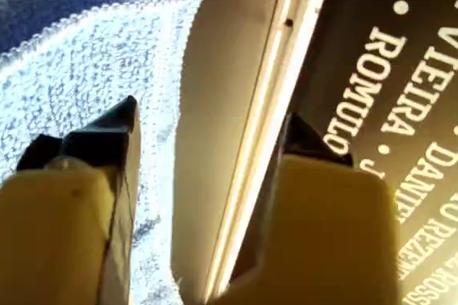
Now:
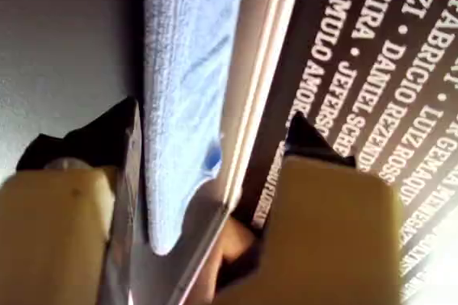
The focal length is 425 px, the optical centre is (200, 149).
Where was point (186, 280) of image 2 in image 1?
out of view
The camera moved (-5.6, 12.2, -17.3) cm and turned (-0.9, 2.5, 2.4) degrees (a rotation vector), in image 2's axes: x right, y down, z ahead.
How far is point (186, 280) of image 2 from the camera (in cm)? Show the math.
In image 1: out of view, so can't triangulate
Estimated depth: about 78.2 cm
